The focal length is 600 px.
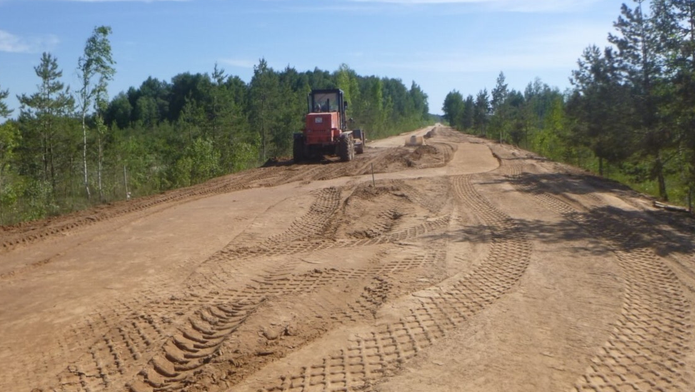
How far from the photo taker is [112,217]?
41.9 ft

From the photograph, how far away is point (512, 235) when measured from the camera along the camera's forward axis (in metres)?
10.2

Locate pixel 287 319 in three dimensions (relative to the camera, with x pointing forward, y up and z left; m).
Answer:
(6.40, -1.31, 0.64)

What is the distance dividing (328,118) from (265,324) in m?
19.7

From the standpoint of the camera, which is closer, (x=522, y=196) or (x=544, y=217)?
(x=544, y=217)

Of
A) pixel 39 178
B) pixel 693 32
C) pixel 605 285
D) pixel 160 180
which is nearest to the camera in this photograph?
pixel 605 285

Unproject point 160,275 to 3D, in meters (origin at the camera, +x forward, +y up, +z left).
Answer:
(8.14, -1.07, 2.54)

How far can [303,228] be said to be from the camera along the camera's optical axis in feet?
37.1

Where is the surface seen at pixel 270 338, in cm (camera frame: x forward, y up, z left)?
(591, -140, 76)

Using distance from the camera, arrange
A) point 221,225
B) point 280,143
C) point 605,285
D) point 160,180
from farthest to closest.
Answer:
point 280,143, point 160,180, point 221,225, point 605,285

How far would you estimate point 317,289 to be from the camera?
739cm

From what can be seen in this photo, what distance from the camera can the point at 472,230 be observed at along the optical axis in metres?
10.6

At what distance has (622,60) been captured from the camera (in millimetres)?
22512

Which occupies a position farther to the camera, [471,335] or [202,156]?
[202,156]

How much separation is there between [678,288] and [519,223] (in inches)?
160

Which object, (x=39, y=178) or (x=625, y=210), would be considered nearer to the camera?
(x=625, y=210)

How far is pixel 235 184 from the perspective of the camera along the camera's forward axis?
1864cm

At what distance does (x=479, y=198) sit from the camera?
47.0 ft

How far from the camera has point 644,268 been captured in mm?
8063

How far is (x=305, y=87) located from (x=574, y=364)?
217 feet

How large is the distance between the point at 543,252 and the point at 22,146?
3030cm

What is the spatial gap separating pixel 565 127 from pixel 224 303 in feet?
117

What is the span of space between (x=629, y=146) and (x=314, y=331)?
16811 millimetres
